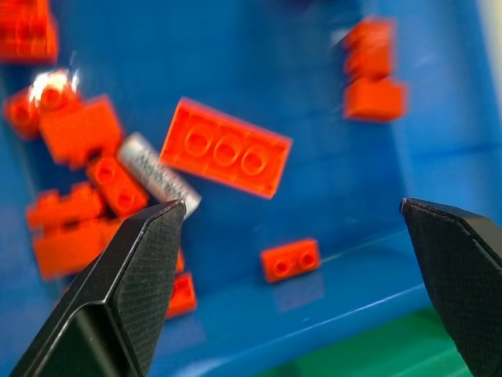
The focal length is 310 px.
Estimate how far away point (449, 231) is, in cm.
7.6
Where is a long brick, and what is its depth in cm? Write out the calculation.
Position in the image: (227, 146)
Edge pixels: (169, 129), (284, 168)
Span in the image = √((284 − 169)² + (168 − 129)²) = 121 px
Real span ≈ 6.2 cm
Distance from the camera = focal length × real span ÷ span in the image = 310 × 6.2 ÷ 121 = 15.9 cm
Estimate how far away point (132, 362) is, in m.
0.064
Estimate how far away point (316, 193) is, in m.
0.182
